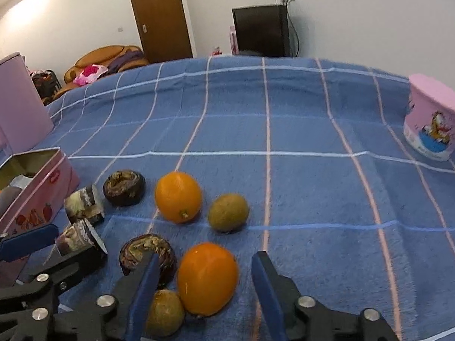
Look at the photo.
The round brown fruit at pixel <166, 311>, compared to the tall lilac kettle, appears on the right side in the image.
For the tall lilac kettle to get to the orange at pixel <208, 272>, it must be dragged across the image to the right.
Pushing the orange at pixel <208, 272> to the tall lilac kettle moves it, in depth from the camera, farther
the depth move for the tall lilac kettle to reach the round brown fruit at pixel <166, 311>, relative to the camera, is closer
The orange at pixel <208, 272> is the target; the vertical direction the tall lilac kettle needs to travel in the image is down.
